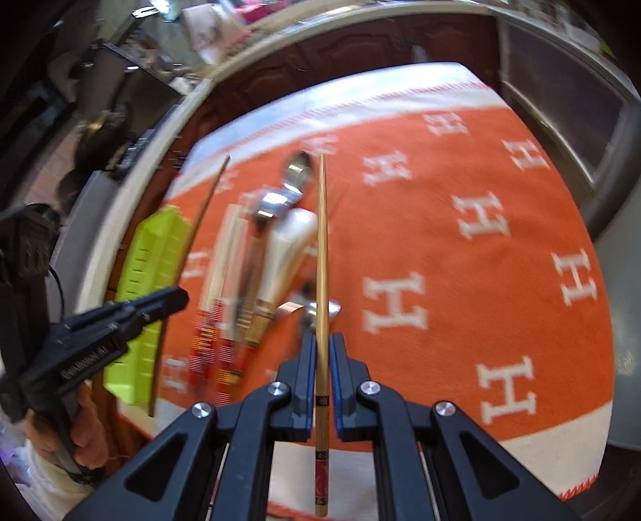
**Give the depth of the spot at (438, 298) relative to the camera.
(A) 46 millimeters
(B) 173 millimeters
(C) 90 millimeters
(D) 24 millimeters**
(B)

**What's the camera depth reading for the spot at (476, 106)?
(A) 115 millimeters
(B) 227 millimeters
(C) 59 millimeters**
(B)

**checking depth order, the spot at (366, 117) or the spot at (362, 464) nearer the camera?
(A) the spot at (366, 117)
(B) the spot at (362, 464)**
(B)

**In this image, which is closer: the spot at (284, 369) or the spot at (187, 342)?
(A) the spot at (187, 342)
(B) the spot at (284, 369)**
(B)

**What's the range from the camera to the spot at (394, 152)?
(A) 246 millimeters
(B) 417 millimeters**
(A)

